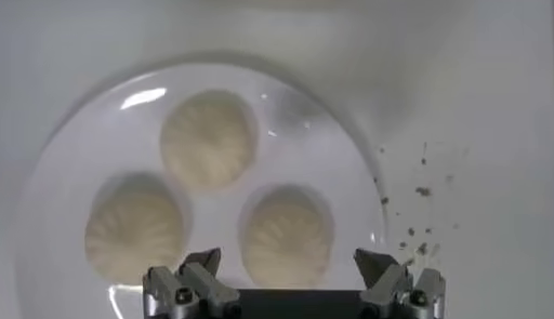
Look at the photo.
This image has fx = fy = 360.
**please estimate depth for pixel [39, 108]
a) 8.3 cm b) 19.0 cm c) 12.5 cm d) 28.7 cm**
d

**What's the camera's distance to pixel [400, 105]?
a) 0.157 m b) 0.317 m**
b

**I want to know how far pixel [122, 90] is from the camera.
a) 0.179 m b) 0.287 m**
b

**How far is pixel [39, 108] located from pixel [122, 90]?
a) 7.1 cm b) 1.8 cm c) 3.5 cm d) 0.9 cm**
a

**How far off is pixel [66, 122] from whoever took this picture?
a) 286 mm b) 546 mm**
a

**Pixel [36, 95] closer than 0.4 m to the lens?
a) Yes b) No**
a

